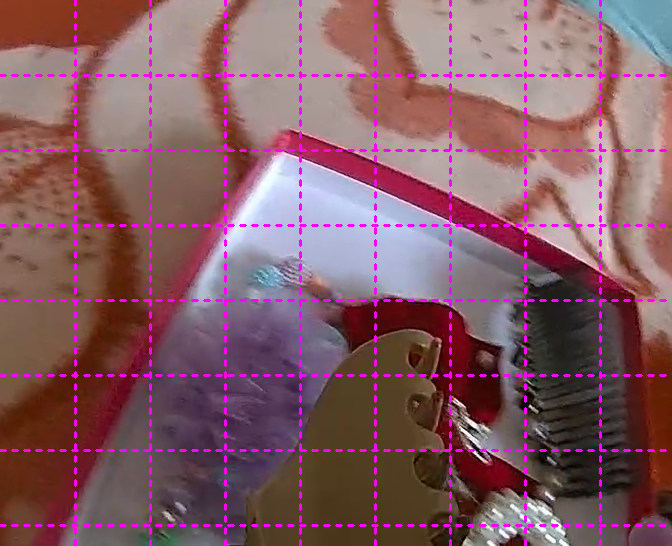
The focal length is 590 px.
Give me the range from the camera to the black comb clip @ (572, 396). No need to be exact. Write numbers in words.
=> twenty-four centimetres
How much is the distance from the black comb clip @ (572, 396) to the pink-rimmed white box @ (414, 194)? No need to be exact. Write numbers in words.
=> thirteen centimetres
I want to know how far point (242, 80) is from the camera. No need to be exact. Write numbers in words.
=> thirty-six centimetres
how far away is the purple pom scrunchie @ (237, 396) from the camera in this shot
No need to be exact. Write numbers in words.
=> nineteen centimetres
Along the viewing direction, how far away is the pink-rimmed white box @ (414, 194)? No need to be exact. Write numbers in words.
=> thirty centimetres
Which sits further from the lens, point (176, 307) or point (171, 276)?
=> point (171, 276)
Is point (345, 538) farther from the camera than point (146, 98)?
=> no
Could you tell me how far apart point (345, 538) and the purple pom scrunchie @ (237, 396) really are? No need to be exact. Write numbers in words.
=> nine centimetres
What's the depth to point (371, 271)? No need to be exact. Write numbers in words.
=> twenty-eight centimetres
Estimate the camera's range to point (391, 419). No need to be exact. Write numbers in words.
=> thirteen centimetres
